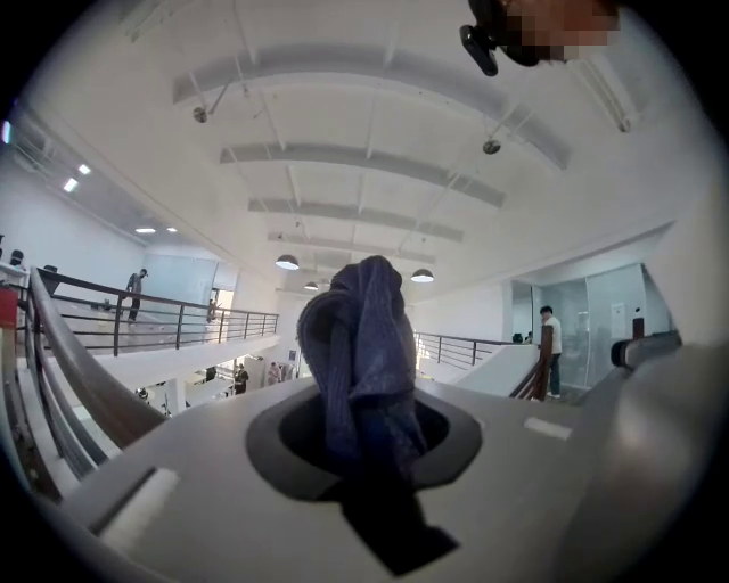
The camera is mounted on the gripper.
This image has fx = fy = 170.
far object the surface at (383, 149) vs the surface at (455, 233) = The surface at (455, 233)
distance between the surface at (512, 330) and the surface at (519, 330) = 6.1 ft
the surface at (512, 311) depth = 9.3 ft
the surface at (514, 265) → the surface at (245, 194) length = 18.5 ft
depth to the surface at (519, 330) = 12.6 ft
